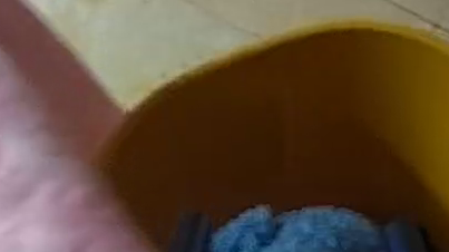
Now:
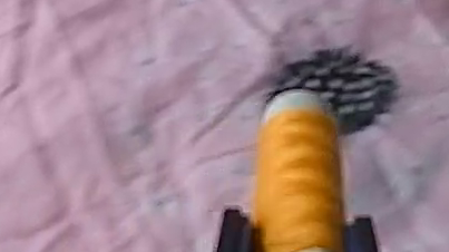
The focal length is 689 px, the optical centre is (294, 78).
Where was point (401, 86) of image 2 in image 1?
out of view
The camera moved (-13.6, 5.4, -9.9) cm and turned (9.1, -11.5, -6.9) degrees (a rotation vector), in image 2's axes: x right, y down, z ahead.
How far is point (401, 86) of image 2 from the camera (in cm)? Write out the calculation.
In image 1: out of view, so can't triangulate
Depth by eye ~ 27.9 cm
